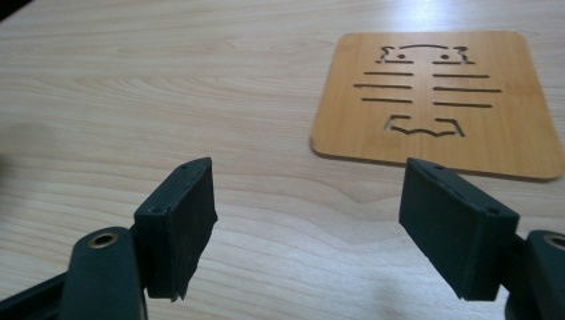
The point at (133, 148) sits 22.9 centimeters from the camera.
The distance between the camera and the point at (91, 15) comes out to 43.6 centimeters.
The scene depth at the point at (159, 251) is 6.7 centimeters.
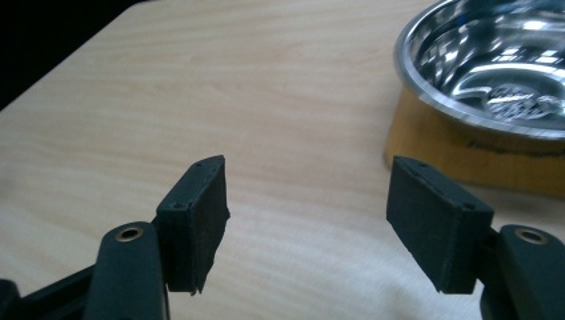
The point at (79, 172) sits 28.5 centimeters from the camera.
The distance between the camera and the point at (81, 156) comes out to 30.0 centimeters.
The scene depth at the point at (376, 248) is 15.5 centimeters.
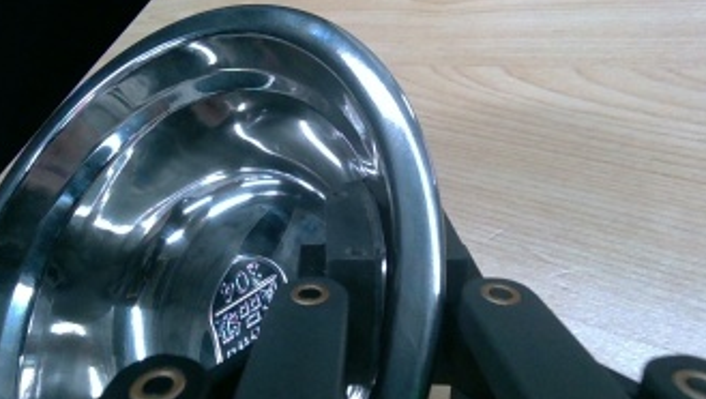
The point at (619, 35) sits 19.1 centimeters from the camera.
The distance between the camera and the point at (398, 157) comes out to 8.5 centimeters.
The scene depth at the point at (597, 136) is 17.0 centimeters.
